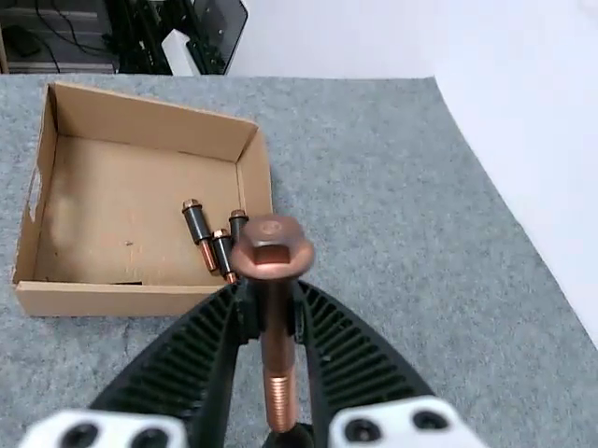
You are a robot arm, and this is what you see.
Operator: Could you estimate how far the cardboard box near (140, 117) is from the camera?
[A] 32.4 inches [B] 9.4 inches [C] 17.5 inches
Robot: C
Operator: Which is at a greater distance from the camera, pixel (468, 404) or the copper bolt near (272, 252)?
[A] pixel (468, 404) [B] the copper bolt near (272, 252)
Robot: A
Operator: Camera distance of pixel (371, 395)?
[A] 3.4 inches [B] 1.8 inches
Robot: A
